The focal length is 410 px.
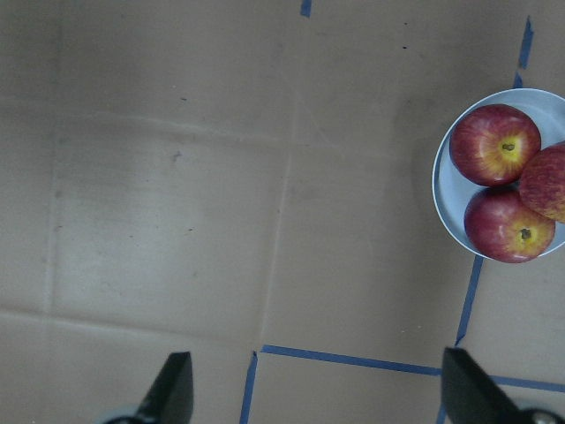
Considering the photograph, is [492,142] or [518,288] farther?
[518,288]

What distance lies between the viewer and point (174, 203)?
1.493ft

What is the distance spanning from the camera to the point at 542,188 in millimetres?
361

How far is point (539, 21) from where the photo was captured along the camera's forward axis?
42.9cm

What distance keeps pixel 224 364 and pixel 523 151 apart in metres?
0.40

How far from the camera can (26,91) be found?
433mm

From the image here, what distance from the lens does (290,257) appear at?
0.47 metres

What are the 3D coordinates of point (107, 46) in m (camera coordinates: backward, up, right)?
(-0.427, 0.171, -0.189)

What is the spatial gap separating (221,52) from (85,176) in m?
0.20

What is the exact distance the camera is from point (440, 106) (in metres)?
0.44

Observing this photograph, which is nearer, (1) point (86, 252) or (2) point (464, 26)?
(2) point (464, 26)

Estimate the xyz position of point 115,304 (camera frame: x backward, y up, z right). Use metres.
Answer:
(-0.473, -0.110, -0.200)

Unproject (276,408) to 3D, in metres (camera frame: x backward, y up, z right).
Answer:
(-0.497, -0.243, -0.014)

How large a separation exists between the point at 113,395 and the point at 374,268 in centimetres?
34.9

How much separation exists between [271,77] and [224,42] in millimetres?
60

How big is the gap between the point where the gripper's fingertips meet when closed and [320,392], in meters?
0.37

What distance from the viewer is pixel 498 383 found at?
49.7cm

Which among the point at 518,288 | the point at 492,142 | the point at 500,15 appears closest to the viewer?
the point at 492,142

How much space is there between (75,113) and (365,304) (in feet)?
1.27

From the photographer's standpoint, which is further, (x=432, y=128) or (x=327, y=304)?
(x=327, y=304)

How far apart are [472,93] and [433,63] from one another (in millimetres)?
55

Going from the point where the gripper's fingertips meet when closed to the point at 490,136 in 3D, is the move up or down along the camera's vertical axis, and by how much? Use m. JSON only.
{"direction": "up", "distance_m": 0.128}

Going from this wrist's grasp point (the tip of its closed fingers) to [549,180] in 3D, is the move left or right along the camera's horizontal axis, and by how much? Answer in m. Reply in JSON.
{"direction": "right", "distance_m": 0.218}

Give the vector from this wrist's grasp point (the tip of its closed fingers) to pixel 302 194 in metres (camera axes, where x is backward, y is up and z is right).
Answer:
(-0.296, 0.076, 0.005)

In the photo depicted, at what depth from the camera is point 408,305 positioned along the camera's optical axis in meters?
0.48

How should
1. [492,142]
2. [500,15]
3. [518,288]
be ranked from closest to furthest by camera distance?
[492,142] < [500,15] < [518,288]

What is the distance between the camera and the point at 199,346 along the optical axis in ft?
1.58
